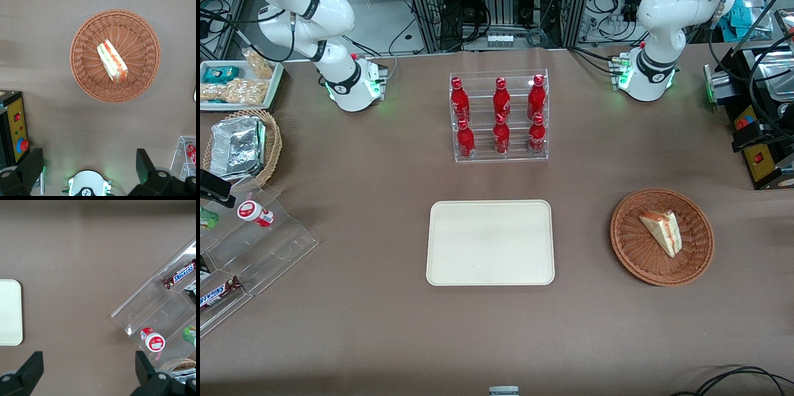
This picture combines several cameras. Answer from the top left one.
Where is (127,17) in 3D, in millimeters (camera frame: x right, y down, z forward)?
(89, -243, 478)

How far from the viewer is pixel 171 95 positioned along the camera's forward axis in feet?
1.940

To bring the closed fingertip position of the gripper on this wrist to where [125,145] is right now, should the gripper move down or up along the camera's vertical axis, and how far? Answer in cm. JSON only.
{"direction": "down", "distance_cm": 15.0}

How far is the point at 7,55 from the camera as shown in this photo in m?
0.584

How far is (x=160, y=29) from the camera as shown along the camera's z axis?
523mm

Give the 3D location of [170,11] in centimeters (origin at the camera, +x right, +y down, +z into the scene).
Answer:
(23.5, -27.9, 50.5)

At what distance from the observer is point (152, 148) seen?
26.42 inches

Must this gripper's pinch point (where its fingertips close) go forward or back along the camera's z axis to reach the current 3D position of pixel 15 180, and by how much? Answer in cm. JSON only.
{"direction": "back", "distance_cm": 6.3}

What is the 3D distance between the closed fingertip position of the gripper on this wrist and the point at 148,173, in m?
0.068

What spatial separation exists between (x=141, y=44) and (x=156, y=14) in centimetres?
10.5

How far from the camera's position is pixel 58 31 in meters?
0.547

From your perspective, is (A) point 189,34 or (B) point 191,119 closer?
(A) point 189,34

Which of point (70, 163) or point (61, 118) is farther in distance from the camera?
point (70, 163)

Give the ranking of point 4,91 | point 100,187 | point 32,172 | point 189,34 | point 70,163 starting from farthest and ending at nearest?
point 70,163 → point 100,187 → point 4,91 → point 189,34 → point 32,172

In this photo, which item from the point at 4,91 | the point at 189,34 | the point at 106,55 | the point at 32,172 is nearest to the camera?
the point at 32,172

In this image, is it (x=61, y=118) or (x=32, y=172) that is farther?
(x=61, y=118)

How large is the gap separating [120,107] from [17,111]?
0.386m

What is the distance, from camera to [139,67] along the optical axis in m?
0.555

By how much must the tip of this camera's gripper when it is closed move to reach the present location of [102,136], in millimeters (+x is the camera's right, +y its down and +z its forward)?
(26, 111, 506)

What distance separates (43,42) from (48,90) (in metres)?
0.177

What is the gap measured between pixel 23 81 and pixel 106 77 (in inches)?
12.40

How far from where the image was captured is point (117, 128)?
651 millimetres

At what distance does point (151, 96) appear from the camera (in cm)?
59.9

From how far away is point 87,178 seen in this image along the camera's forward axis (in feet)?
2.227

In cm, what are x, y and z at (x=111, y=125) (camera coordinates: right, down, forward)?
(5.7, 11.3, 64.9)

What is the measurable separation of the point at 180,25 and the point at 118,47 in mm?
214

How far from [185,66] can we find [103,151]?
0.474 meters
